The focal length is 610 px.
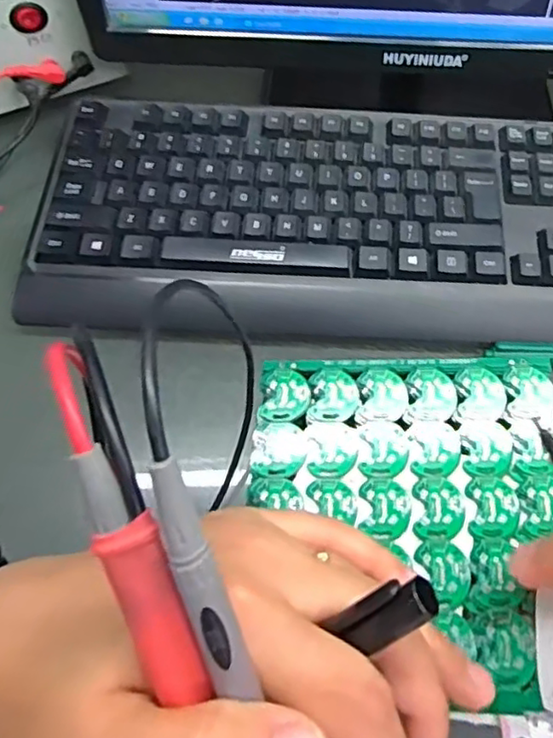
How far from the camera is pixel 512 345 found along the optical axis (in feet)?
1.196

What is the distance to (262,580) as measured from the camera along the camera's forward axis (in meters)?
0.194

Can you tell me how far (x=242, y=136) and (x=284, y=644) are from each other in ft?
1.017

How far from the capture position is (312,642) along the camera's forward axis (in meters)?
0.181

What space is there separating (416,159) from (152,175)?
171mm

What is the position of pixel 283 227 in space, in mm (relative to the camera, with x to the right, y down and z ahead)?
(6, -90, 372)

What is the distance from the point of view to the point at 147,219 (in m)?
0.382

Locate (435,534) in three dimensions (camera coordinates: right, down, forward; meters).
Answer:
(0.062, 0.058, 0.242)

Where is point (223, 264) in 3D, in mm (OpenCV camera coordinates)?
(-29, -66, 368)

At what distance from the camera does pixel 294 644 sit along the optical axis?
180 millimetres

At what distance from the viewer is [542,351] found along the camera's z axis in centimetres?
36.0

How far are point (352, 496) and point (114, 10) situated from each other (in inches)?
12.79

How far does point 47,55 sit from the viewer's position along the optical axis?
420mm

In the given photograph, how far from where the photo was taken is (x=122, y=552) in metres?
0.159

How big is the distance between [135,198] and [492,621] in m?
0.298

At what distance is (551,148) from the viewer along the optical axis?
0.374 m
